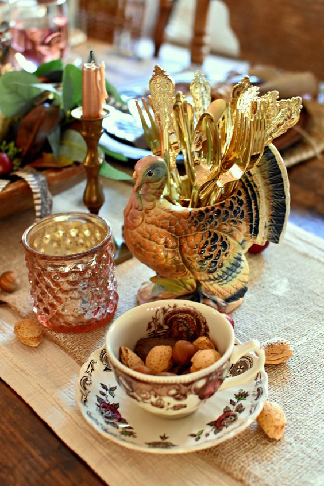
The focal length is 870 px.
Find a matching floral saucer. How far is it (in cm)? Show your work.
Position in the image: (159, 429)
Edges: (80, 407), (257, 414)
Apparent size = √((257 − 80)² + (414 − 407)²) = 177 px
True size ≈ 13.6 cm
Distance = focal length × true size / apparent size = 870 × 13.6 / 177 = 66.8 cm
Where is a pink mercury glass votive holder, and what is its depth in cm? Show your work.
Position in the image: (72, 271)
Edges: (64, 213), (80, 332)
Apparent size = √((80 − 64)² + (332 − 213)²) = 120 px
True size ≈ 10.5 cm
Distance = focal length × true size / apparent size = 870 × 10.5 / 120 = 76.1 cm
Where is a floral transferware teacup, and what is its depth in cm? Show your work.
Position in the image: (178, 328)
Edges: (107, 348), (263, 363)
Apparent size = √((263 − 107)² + (363 − 348)²) = 157 px
True size ≈ 12.0 cm
Distance = focal length × true size / apparent size = 870 × 12.0 / 157 = 66.5 cm
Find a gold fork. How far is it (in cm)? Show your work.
Position in the image: (156, 146)
Edges: (142, 98), (181, 195)
Apparent size = √((181 − 142)² + (195 − 98)²) = 105 px
True size ≈ 9.4 cm
Distance = focal length × true size / apparent size = 870 × 9.4 / 105 = 77.9 cm
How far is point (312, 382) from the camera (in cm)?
72.3
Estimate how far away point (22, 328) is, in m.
0.763
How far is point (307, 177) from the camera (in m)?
1.079
